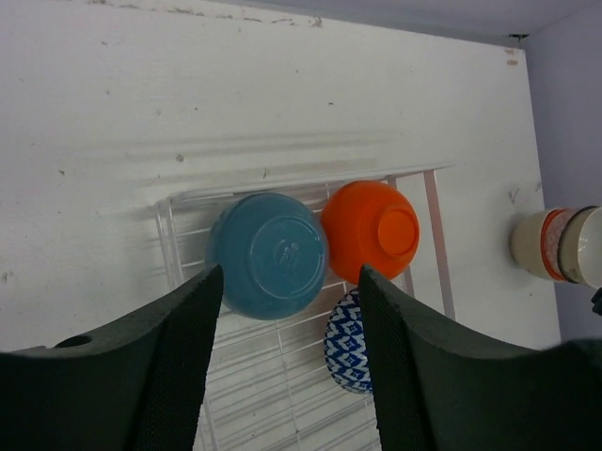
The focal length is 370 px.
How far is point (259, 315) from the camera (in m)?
0.29
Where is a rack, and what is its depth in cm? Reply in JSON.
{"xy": [273, 395], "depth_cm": 39.1}
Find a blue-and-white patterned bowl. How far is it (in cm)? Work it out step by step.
Pixel: (345, 354)
Edges: (338, 302), (350, 390)
Size in pixels = sqrt((350 - 338)**2 + (390 - 302)**2) = 89 px
Physical size ~ 8.8 cm
Distance = focal length * physical size / size in pixels = 370 * 8.8 / 89 = 36.6 cm
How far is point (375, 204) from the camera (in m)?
0.35
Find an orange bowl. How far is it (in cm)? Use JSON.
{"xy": [369, 220], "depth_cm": 34.2}
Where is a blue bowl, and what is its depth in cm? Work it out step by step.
Pixel: (268, 244)
Edges: (243, 199), (295, 313)
Size in pixels = sqrt((295 - 243)**2 + (313 - 199)**2) = 125 px
Physical size ~ 10.7 cm
Distance = focal length * physical size / size in pixels = 370 * 10.7 / 125 = 31.7 cm
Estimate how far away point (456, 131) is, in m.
0.55
